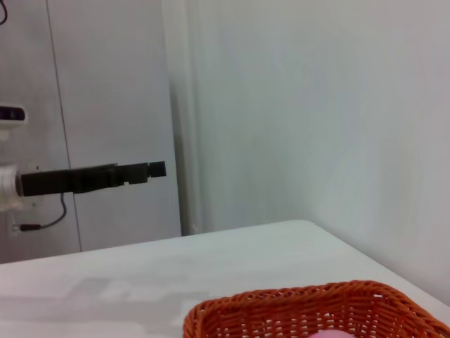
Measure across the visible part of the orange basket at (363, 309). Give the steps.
Real size ≈ 19.4 cm
Opposite edges: (192, 309), (422, 309)
Size in the image = 422 − 192 = 230 px
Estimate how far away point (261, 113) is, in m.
1.023
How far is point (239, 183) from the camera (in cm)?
124.7
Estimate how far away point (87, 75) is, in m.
1.574
